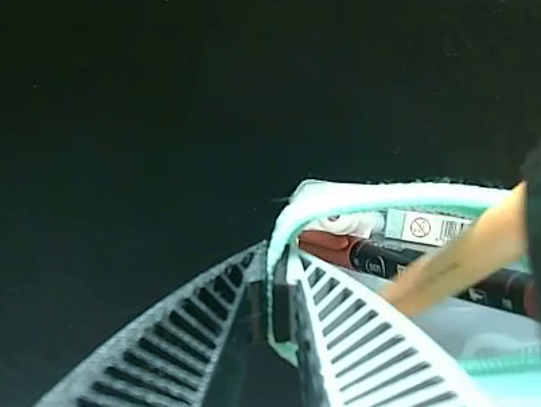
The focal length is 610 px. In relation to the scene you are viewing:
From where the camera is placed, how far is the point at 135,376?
0.098m

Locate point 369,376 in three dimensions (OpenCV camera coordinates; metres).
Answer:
(0.016, 0.027, 0.096)

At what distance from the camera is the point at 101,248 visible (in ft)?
0.896

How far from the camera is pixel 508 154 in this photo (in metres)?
0.276

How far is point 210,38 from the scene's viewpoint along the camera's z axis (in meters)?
0.279

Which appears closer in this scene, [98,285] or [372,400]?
[372,400]

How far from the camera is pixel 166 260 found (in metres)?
0.273

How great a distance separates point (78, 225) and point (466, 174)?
175 millimetres

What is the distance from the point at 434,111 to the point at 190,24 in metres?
0.119

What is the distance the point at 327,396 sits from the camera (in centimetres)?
9.4

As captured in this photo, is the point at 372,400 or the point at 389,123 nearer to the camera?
the point at 372,400

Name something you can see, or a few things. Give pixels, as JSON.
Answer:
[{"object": "teal pouch", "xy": [350, 193]}, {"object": "black pen", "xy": [400, 262]}, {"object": "pencil", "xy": [464, 256]}, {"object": "red pen", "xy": [327, 245]}]

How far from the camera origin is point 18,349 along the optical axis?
0.270 meters

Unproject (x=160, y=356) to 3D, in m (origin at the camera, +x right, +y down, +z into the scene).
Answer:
(-0.018, 0.025, 0.102)

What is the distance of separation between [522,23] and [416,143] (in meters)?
0.078

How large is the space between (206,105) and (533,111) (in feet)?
0.502

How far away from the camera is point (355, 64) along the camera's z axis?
27.7 centimetres
